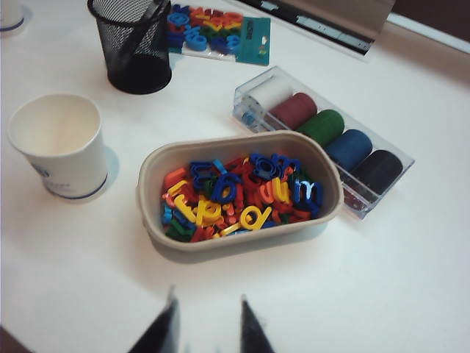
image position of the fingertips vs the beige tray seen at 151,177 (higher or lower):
lower
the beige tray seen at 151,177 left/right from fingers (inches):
left by 3.1
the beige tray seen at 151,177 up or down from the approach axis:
down
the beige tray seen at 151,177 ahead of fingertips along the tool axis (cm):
20.5
